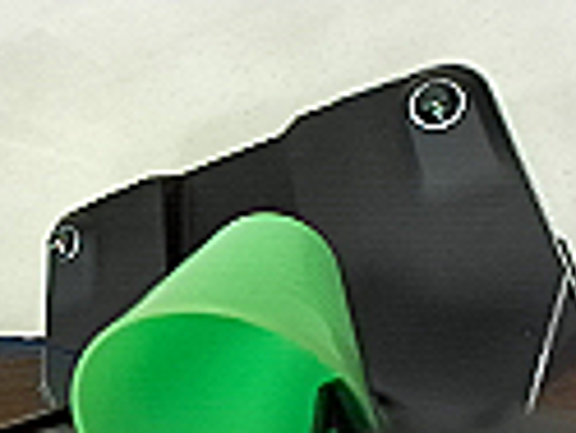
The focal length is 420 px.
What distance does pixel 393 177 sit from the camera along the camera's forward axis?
1.413 ft

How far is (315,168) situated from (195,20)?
0.655 m

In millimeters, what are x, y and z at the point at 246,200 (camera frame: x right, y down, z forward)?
(-55, -21, 549)

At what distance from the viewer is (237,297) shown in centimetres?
12.3

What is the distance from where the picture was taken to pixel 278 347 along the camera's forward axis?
0.171 metres

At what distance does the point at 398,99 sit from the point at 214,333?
36.0 centimetres

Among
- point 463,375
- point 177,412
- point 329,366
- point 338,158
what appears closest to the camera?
point 329,366

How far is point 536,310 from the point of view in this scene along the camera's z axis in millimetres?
347

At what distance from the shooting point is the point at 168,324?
5.83 inches

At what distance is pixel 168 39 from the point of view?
939 millimetres

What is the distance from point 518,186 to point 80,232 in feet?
1.853

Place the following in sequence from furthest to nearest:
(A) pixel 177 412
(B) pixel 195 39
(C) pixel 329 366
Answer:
(B) pixel 195 39
(A) pixel 177 412
(C) pixel 329 366

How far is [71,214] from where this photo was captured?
635 mm

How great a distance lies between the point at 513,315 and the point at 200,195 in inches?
16.29

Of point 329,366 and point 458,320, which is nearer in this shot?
point 329,366

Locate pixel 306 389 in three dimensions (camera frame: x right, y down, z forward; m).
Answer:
(0.007, 0.067, 0.161)

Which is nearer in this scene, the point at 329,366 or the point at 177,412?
the point at 329,366

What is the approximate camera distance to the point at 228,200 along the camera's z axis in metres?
0.568

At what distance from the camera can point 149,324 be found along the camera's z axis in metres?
0.140

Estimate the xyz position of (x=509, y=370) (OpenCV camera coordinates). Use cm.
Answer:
(18.1, 12.7, 34.1)

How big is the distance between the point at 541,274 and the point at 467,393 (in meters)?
0.119

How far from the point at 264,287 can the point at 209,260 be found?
1.35 inches
